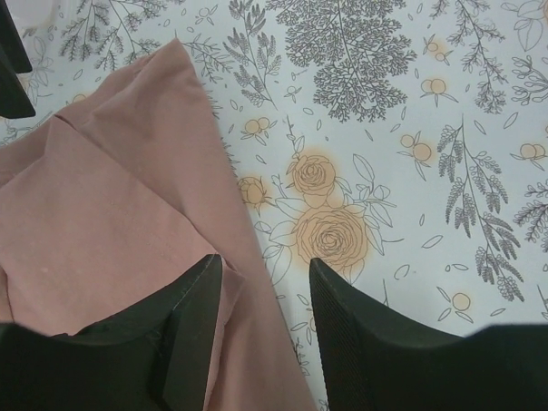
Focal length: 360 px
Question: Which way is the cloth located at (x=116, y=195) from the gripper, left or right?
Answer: Left

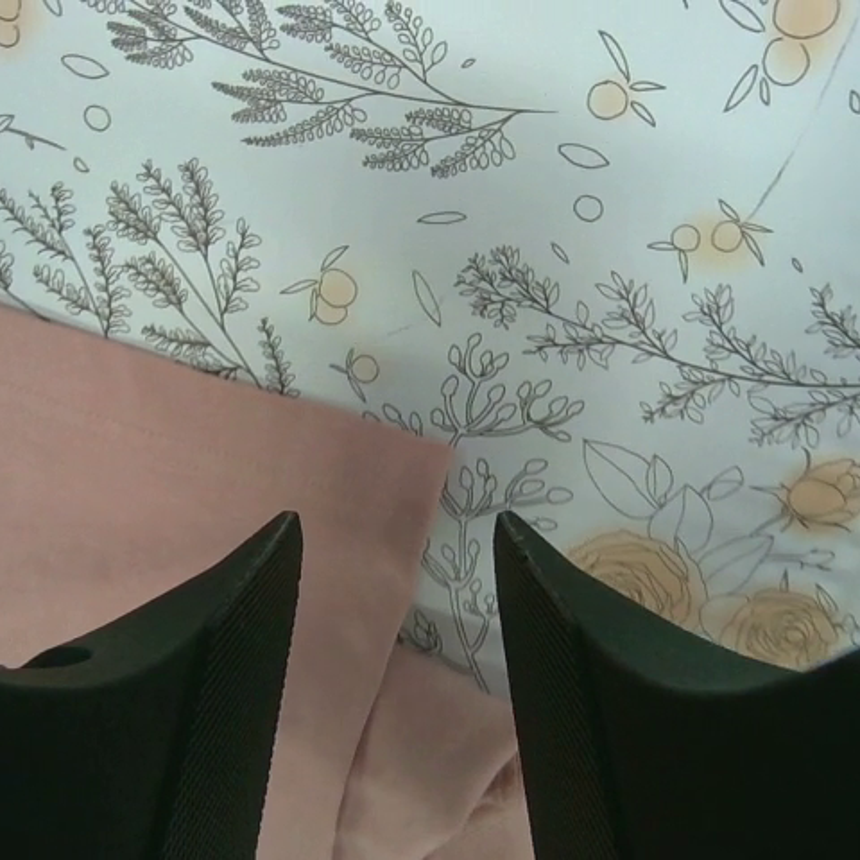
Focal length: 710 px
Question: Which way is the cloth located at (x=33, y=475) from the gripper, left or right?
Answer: Left

